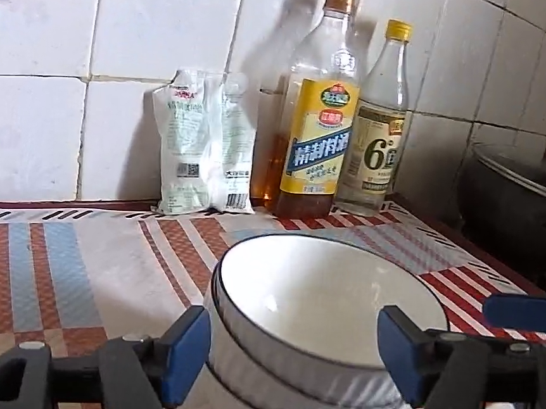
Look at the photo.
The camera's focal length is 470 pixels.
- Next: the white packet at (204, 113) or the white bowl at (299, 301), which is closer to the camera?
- The white bowl, I think.
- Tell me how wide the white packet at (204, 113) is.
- My estimate is 10.1 cm.
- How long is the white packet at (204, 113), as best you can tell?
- I'd guess 14.7 cm.
